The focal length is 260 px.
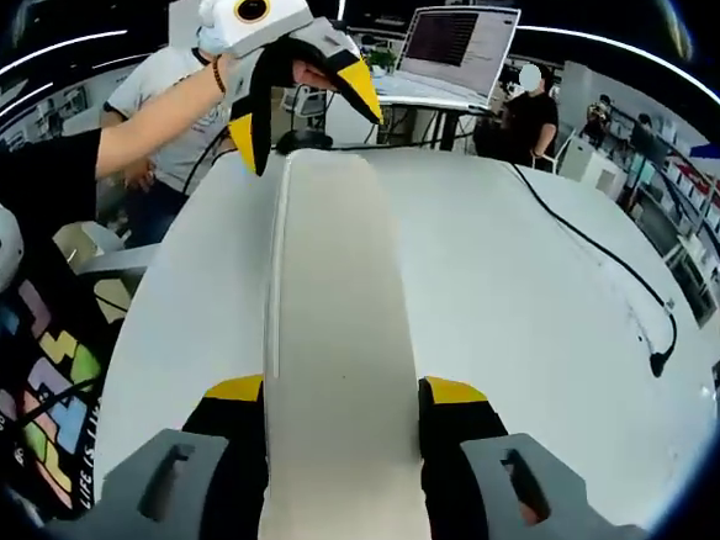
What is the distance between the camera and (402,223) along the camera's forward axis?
0.281 metres

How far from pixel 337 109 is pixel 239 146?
66.79 inches

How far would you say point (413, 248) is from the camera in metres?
0.253

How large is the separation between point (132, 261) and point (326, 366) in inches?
15.67

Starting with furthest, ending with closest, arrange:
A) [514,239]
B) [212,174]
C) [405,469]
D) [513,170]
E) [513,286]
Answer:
[513,170]
[212,174]
[514,239]
[513,286]
[405,469]

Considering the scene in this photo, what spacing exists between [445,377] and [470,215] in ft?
0.733

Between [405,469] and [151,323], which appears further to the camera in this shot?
[151,323]

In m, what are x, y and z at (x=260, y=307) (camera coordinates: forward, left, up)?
(0.189, 0.076, -0.029)

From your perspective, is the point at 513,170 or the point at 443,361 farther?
the point at 513,170

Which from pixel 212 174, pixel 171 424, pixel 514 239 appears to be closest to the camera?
pixel 171 424

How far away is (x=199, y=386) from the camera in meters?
0.138

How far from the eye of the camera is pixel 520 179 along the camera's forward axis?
44.5 cm

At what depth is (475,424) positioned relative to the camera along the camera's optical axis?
0.225ft

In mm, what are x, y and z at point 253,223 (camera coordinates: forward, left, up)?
(260, 114, 49)

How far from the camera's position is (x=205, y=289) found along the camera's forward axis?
0.194 m

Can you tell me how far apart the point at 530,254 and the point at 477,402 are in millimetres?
260

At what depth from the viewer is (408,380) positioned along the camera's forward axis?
0.311ft

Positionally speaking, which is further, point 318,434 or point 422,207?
point 422,207

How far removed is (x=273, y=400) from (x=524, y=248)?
31.4 cm

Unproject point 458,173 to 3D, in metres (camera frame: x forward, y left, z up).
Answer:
(0.403, -0.170, 0.165)

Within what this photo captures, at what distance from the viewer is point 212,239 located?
23.8 cm

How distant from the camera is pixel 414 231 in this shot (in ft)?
0.896

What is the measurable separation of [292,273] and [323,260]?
0.014 meters
